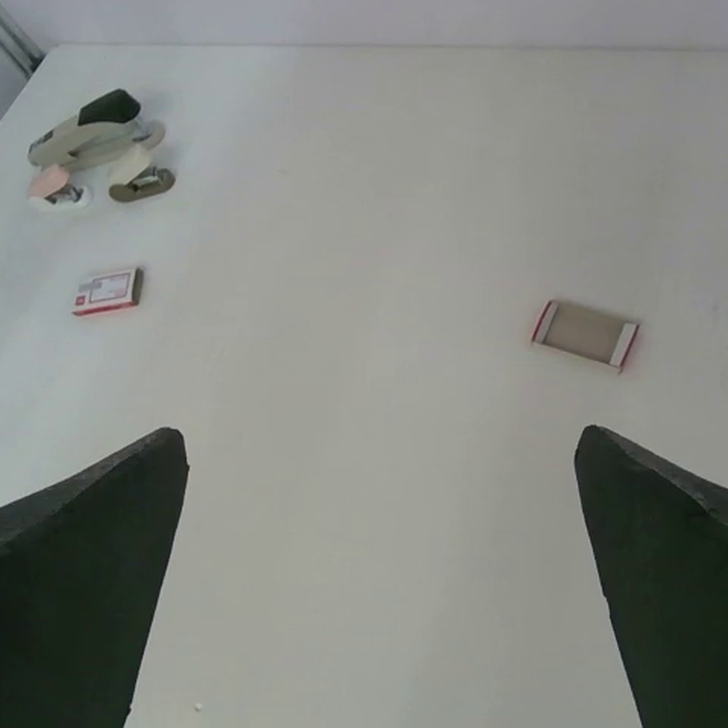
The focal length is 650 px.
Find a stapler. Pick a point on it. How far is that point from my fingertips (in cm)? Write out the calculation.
Where the fingertips would meet: at (379, 439), depth ≈ 14.9 cm
Stapler: at (102, 129), depth ≈ 69.3 cm
Forward = object depth − fingertip depth = 69.3 − 14.9 = 54.4 cm
Right of the fingertips ≈ -30.4 cm
Down from the fingertips ≈ -26.9 cm
Distance = √(forward² + right² + down²) = √(54.4² + (-30.4)² + (-26.9)²) = 67.9 cm
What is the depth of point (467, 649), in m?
0.408
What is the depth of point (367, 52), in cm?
68.9
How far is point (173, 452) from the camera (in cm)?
14.1
